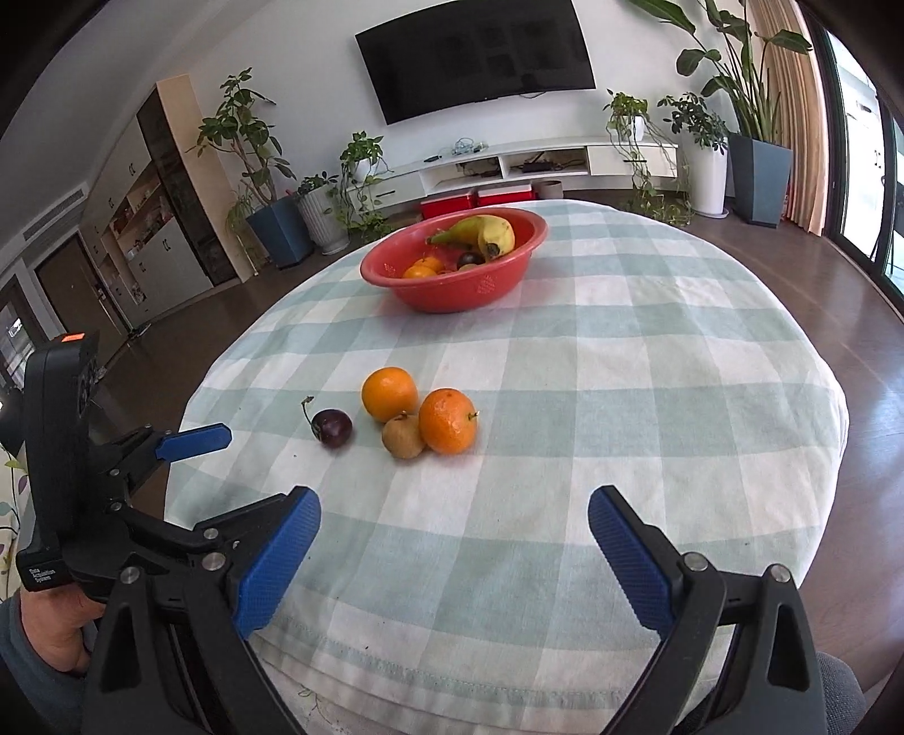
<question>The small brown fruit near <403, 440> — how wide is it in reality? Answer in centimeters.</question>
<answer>around 2.4cm</answer>
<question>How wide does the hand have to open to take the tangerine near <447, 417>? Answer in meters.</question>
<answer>around 0.034m</answer>
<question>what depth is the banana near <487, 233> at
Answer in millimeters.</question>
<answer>around 258mm</answer>
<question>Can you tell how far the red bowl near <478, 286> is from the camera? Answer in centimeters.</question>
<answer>around 28.8cm</answer>
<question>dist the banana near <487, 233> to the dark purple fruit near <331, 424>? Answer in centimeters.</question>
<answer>around 19.0cm</answer>
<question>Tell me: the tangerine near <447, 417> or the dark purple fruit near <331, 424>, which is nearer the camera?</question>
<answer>the tangerine</answer>
